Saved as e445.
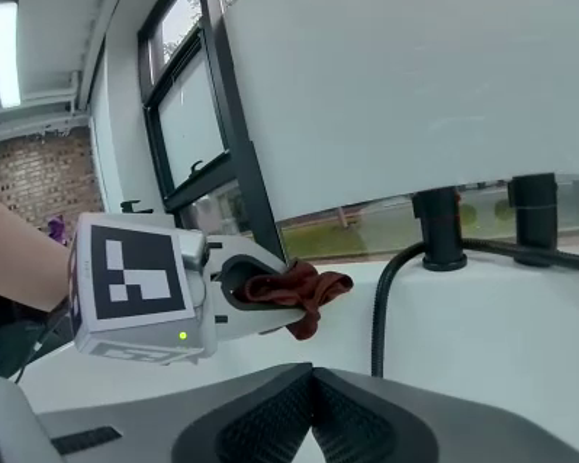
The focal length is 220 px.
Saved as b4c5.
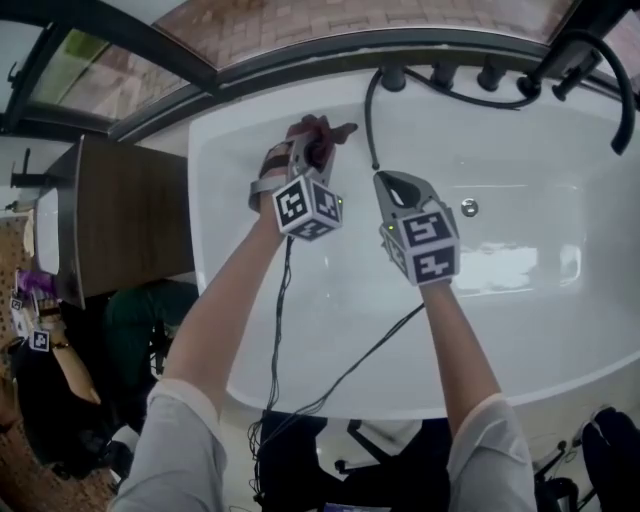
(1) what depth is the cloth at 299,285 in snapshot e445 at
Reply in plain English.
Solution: 0.209m from the camera.
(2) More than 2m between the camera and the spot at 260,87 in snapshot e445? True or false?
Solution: False.
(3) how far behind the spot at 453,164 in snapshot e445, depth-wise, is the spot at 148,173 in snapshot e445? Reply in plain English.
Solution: 0.980m, approximately.
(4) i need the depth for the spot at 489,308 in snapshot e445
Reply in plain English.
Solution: Roughly 0.142m from the viewpoint.
